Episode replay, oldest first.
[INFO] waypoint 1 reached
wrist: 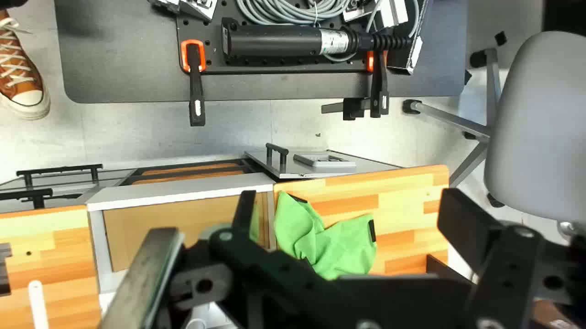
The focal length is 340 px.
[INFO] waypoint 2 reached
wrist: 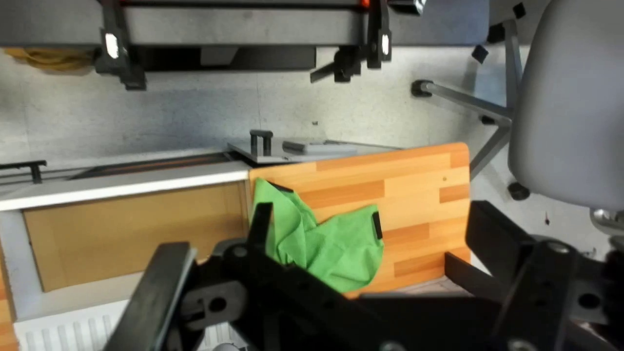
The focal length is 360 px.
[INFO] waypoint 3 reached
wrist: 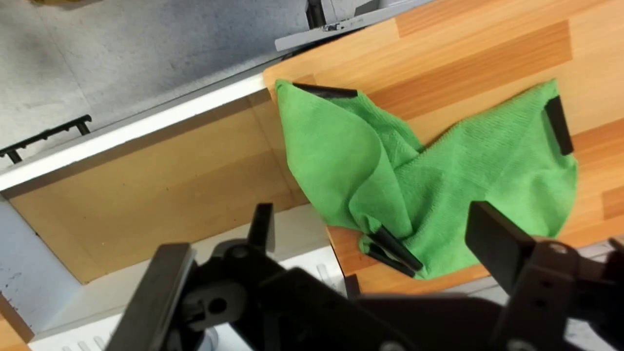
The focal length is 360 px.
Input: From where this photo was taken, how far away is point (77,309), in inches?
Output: 15.7
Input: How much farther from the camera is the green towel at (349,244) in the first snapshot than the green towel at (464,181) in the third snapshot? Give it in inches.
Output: 15.6
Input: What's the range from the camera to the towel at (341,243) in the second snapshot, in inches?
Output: 23.0
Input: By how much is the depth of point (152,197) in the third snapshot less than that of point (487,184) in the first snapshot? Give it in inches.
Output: 20.4
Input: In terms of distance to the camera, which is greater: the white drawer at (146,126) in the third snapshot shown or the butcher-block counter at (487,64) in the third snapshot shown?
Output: white drawer
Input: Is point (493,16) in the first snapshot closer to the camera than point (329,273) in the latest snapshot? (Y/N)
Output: N
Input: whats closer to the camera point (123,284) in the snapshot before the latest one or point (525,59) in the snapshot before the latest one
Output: point (123,284) in the snapshot before the latest one
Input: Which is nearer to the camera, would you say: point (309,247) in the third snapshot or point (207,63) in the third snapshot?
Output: point (309,247) in the third snapshot
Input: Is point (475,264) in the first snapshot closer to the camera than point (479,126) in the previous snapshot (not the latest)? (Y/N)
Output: Y
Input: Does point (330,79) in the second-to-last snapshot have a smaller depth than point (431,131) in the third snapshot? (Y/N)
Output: N
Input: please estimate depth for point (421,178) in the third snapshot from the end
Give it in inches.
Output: 28.9
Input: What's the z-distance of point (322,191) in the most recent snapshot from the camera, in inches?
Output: 12.2
